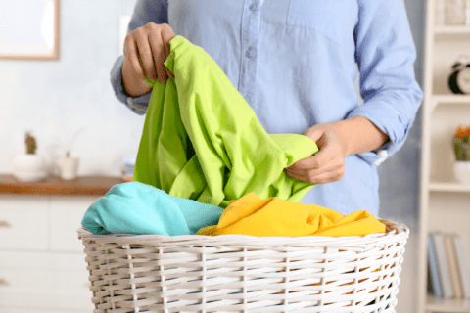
- Estimate the distance that separates the plant pot at (28, 167) and the yellow folded clothing at (289, 220).
Options: 151 cm | 69 cm
- 151 cm
- which one is more distant the book on shelf at (443, 265) or the turquoise folded clothing at (147, 212)
Options: the turquoise folded clothing | the book on shelf
- the book on shelf
- Let me know the depth of the plant pot at (28, 167).
Options: 216 cm | 138 cm
- 216 cm
- Estimate the distance between the camera and the yellow folded clothing at (289, 220).
Options: 42 cm | 21 cm | 10 cm | 87 cm
- 87 cm
- What's farther from the viewpoint: the spot at (90, 35) or the spot at (258, 9)?
Options: the spot at (90, 35) | the spot at (258, 9)
- the spot at (90, 35)
